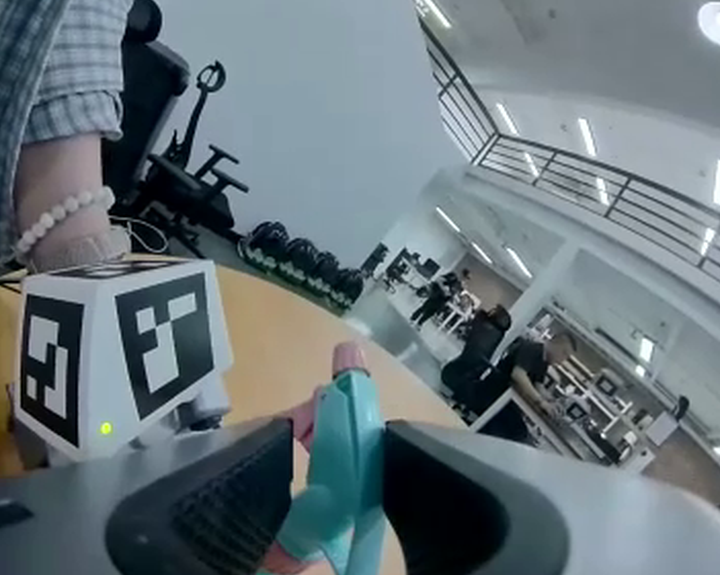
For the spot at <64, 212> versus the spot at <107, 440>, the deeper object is the spot at <64, 212>.
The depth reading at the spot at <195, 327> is 12.9 cm.
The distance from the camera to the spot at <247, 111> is 216.6 cm.
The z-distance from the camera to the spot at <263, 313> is 56.0 cm.
